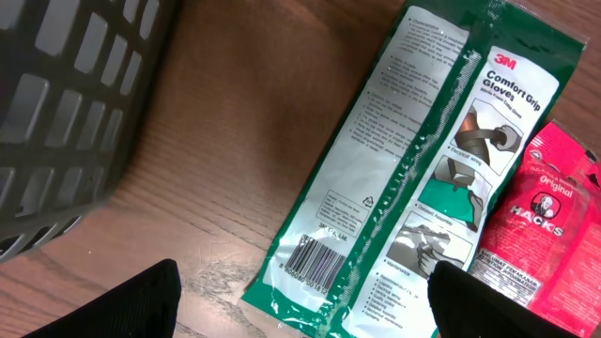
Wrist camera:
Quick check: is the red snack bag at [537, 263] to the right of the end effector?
yes

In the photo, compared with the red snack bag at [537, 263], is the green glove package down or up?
up

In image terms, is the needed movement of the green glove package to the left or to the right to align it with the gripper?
left

